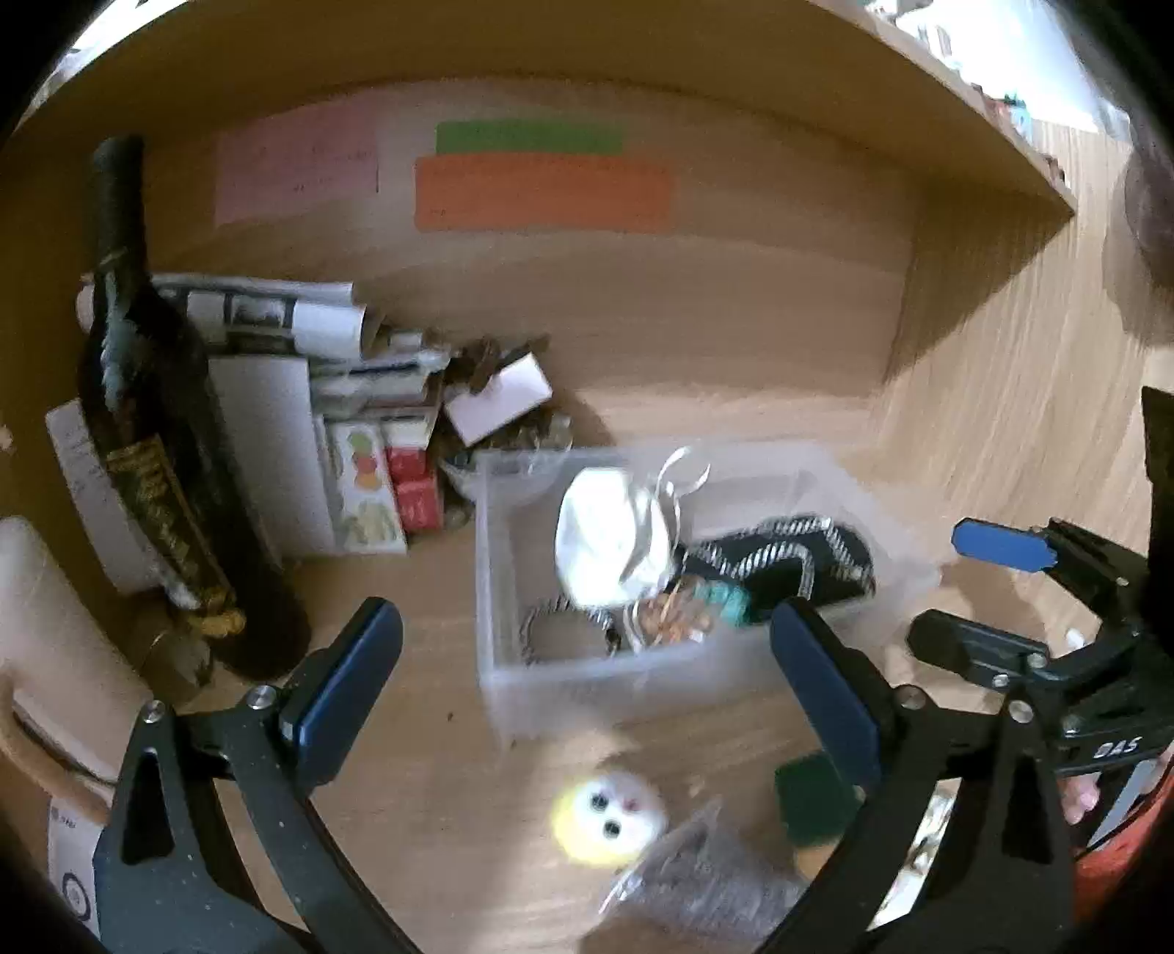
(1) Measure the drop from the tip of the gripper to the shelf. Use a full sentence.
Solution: The tool tip's height over the shelf is 12.2 centimetres.
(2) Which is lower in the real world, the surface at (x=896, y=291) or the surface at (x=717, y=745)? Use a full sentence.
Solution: The one that's lower is the surface at (x=717, y=745).
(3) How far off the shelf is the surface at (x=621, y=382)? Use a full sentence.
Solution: The surface at (x=621, y=382) is 6.9 centimetres above the shelf.
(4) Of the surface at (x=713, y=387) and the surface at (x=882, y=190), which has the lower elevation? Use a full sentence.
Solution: The one that's lower is the surface at (x=713, y=387).
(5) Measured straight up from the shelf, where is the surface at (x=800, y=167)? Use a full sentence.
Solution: The surface at (x=800, y=167) is 29.5 centimetres above the shelf.
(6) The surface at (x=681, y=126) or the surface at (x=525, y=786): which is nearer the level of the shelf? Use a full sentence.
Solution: The one that's lower is the surface at (x=525, y=786).
